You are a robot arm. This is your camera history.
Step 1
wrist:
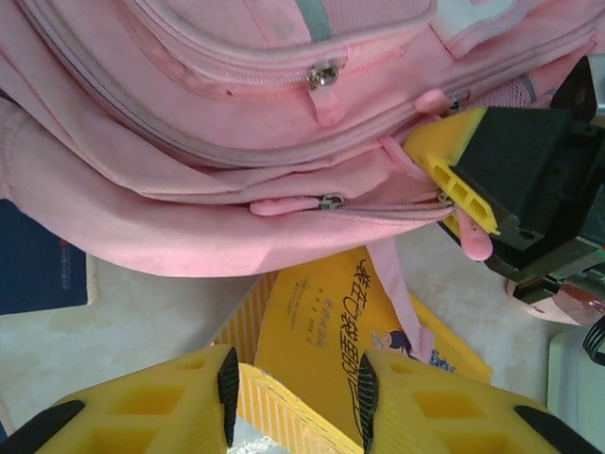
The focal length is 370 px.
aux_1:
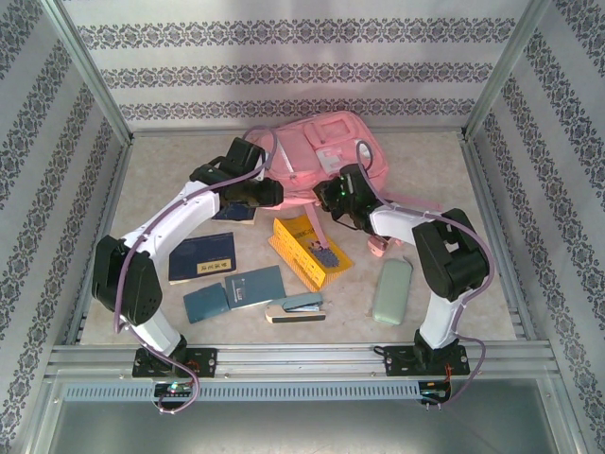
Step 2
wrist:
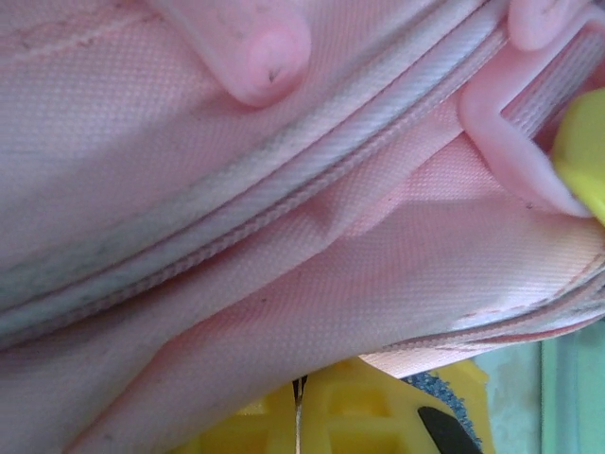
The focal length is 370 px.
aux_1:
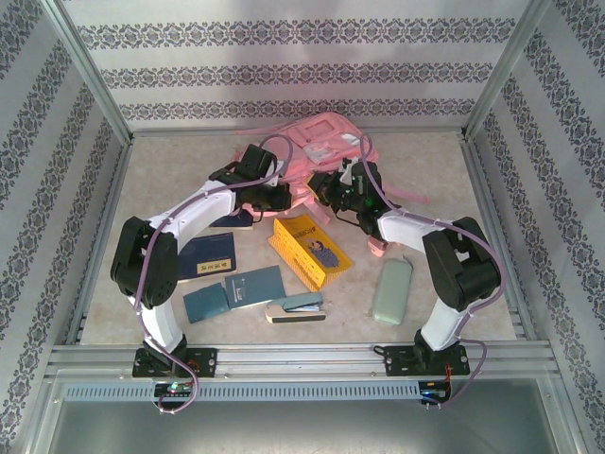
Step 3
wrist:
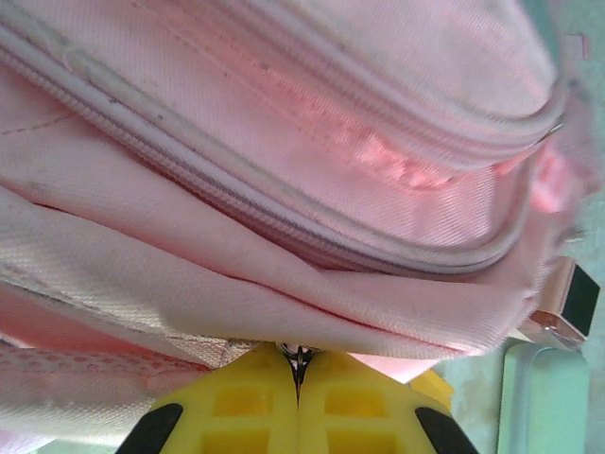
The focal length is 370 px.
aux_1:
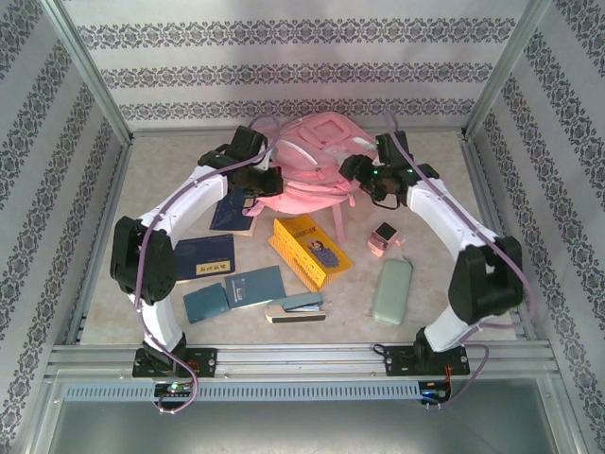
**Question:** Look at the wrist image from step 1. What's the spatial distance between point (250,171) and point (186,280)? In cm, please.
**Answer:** 11.4 cm.

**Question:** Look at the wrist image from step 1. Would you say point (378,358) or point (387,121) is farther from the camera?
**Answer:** Point (387,121).

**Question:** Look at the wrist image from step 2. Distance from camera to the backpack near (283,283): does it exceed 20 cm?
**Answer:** No.

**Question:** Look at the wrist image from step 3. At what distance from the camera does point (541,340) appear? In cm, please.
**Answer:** 30.4 cm.

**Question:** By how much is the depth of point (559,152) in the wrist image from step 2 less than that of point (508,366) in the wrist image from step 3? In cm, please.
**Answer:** 28.8 cm.

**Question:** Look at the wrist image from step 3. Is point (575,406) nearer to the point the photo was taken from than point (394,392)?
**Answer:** No.

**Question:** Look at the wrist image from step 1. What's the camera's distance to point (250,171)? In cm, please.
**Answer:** 16.1 cm.

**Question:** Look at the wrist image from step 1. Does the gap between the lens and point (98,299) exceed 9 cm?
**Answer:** Yes.

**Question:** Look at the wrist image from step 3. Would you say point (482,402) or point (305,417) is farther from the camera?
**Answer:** Point (482,402).

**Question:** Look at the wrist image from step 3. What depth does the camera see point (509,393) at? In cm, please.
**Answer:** 34.8 cm.

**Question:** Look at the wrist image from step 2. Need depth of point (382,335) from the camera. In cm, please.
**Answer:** 7.6 cm.

